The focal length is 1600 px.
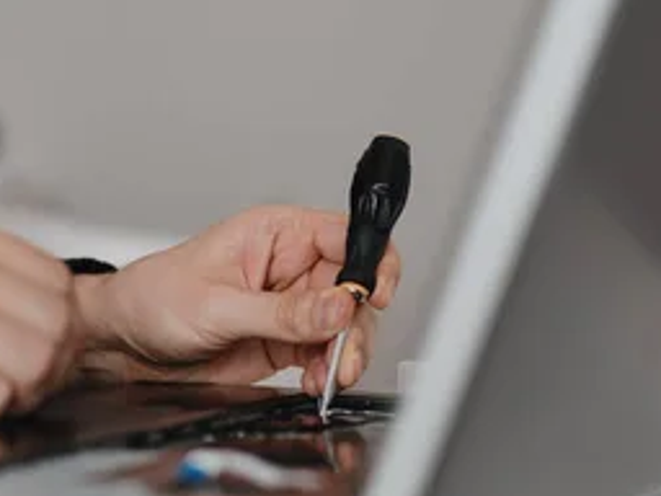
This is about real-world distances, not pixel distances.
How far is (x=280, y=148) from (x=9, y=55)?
54cm

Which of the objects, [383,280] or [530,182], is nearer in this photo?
[530,182]

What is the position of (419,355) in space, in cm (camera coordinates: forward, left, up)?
(39, -2, -3)

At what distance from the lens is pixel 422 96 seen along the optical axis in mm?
2921

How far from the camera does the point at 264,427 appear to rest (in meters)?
0.66

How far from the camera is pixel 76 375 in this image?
869 mm

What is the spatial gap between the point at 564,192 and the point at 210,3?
2.65 meters

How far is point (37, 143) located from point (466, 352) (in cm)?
270

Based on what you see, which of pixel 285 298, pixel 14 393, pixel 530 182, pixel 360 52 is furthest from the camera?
pixel 360 52

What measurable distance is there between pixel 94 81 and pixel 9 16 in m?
0.20

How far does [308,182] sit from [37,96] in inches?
20.9

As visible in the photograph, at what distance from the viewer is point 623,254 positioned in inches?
17.7

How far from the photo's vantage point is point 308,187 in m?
2.99

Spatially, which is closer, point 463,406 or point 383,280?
point 463,406

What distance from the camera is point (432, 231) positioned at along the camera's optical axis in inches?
106

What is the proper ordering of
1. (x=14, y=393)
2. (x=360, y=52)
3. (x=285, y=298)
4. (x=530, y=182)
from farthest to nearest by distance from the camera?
(x=360, y=52), (x=285, y=298), (x=14, y=393), (x=530, y=182)

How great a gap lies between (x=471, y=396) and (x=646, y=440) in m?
0.22

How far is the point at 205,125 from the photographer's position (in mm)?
2989

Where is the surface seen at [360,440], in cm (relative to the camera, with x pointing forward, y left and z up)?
(64, -1, -8)

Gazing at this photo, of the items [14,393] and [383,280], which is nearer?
[14,393]

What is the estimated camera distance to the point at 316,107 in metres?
2.97

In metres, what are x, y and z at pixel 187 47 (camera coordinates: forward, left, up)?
(2.98, 0.27, 0.37)

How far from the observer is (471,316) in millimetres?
373
